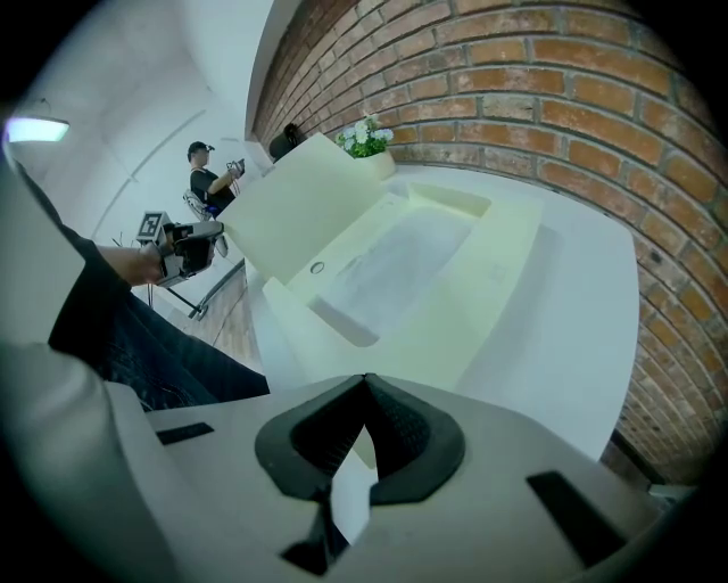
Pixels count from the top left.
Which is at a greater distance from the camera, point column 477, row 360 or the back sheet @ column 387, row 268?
back sheet @ column 387, row 268

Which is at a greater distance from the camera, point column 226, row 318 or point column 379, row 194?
point column 226, row 318

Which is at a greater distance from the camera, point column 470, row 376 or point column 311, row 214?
point column 311, row 214

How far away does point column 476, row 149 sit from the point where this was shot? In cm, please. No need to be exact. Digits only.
30

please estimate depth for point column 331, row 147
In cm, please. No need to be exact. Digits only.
32

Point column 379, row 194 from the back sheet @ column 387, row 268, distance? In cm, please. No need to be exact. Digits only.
22

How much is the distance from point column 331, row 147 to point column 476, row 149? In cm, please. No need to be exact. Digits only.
34

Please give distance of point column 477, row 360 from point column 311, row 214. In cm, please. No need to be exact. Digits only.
36

